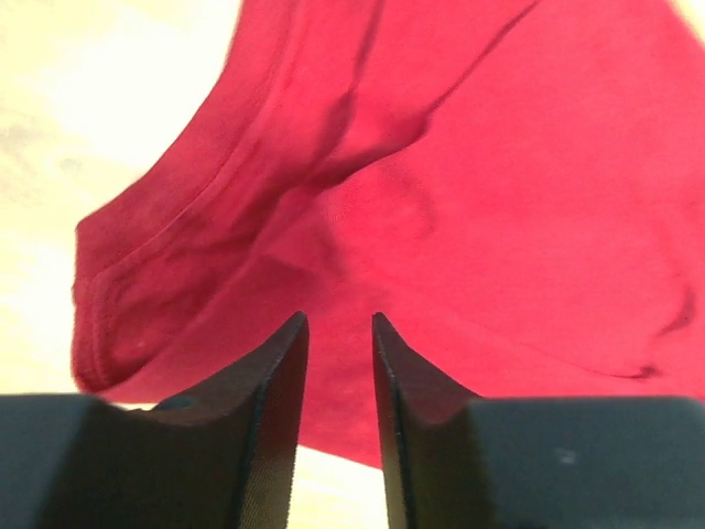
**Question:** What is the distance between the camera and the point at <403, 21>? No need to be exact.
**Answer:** About 174 millimetres

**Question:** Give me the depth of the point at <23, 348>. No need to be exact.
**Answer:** About 164 millimetres

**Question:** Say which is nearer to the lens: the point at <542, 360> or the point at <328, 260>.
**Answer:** The point at <328, 260>

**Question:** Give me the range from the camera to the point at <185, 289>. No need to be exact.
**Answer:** About 174 millimetres

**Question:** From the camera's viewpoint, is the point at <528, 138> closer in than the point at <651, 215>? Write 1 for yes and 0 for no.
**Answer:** 1

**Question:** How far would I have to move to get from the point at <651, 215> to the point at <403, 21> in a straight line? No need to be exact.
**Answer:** About 167 millimetres

